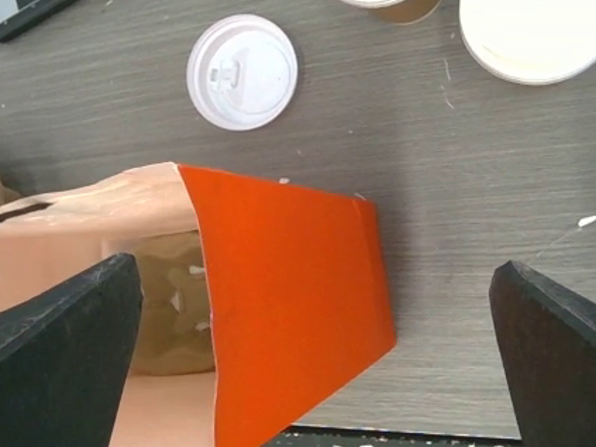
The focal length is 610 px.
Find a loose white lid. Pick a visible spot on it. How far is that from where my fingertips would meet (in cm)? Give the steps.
Where the fingertips would meet: pixel (314, 275), depth ~ 14.9 cm
Loose white lid: pixel (241, 69), depth ~ 49.7 cm
Ahead = object depth - fingertip depth = 49.7 - 14.9 = 34.8 cm
Right of the fingertips ~ -6.6 cm
Down from the fingertips ~ -12.5 cm
Total distance = sqrt(ahead**2 + right**2 + down**2) = sqrt(34.8**2 + (-6.6)**2 + (-12.5)**2) = 37.6 cm
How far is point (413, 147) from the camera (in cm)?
45.7
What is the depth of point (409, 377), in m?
0.450
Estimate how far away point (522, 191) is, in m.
0.430
